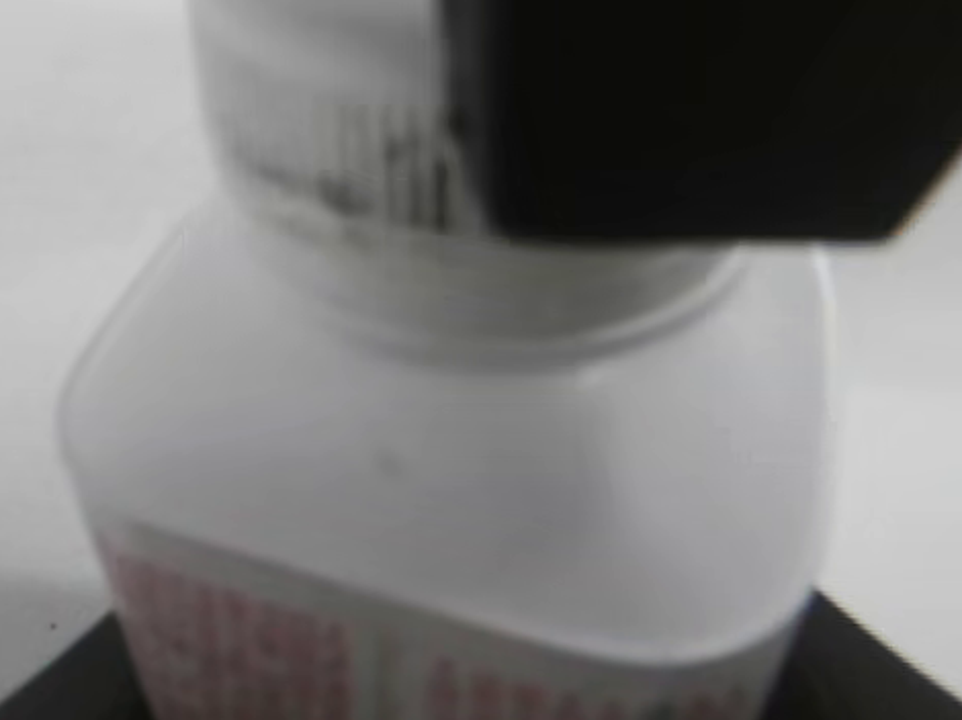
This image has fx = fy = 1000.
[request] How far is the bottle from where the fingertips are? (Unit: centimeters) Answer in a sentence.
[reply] The gap from the gripper tips to the bottle is around 3.4 centimetres.
